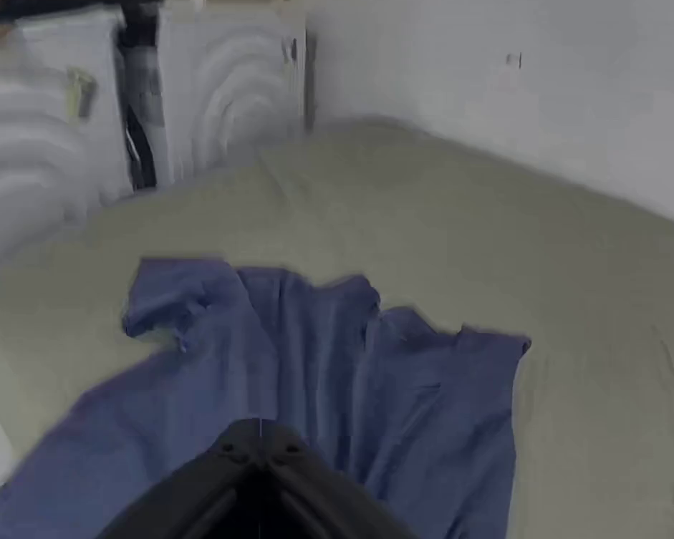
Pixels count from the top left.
Q: Quick one: depth of point (499, 177), in inches?
A: 34
Q: Identify the one closer to the camera: point (55, 290) or point (1, 221).
A: point (55, 290)
Q: What's the depth of point (321, 189) in this frame, in inches?
A: 27
Q: Which is farther away in this picture, point (539, 520) or point (487, 312)?
A: point (487, 312)
Q: How far away does point (31, 478) sit from the point where this was shot, in inches?
A: 9
